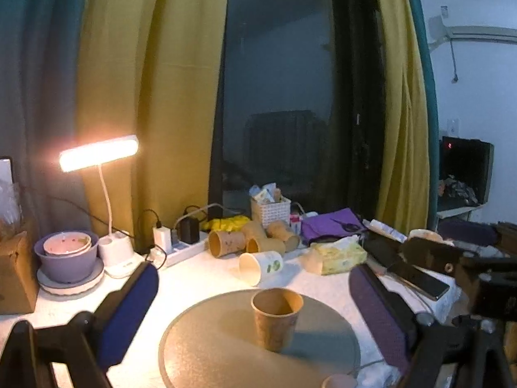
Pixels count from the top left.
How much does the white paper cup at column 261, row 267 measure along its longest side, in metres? 0.099 metres
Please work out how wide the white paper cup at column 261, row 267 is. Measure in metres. 0.065 metres
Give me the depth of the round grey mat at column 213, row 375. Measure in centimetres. 28.1 centimetres
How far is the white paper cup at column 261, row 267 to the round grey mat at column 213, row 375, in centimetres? 25.7 centimetres
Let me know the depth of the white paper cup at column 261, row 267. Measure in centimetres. 50.4 centimetres
